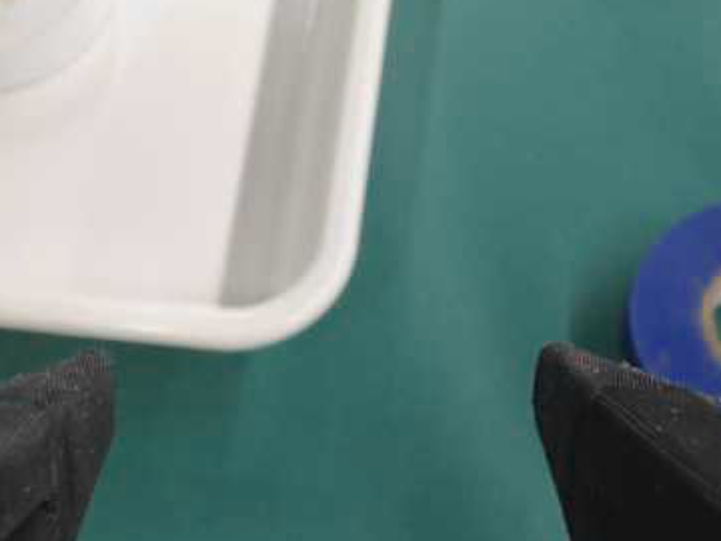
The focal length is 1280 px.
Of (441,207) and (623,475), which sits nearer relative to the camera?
(623,475)

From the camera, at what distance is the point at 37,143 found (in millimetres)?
390

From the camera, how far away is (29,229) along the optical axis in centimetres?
37.7

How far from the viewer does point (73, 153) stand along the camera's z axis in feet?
1.275

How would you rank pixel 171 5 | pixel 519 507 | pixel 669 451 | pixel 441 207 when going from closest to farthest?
pixel 669 451, pixel 519 507, pixel 441 207, pixel 171 5

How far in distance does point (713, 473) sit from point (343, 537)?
9.08 inches

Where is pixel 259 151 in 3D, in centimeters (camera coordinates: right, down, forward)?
(-3.1, -3.6, 38.8)

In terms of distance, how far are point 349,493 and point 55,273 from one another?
0.109m

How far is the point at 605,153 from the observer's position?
0.386 metres

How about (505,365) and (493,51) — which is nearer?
(505,365)

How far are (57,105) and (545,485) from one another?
0.189 meters

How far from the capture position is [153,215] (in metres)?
0.379

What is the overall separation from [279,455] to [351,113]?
3.73 inches

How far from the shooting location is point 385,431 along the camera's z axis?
1.142ft

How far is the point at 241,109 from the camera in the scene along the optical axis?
0.395 meters

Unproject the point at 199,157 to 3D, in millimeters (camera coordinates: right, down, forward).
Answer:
(-49, -34, 387)

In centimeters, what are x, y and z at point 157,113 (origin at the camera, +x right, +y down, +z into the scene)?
(-6.3, -4.9, 39.5)

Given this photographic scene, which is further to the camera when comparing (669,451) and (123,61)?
(123,61)

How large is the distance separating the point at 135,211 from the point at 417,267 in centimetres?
8.6

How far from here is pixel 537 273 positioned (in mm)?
369

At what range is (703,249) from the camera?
1.154ft

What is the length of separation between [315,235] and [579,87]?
110 mm

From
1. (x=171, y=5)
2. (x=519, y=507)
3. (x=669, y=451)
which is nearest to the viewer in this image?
(x=669, y=451)
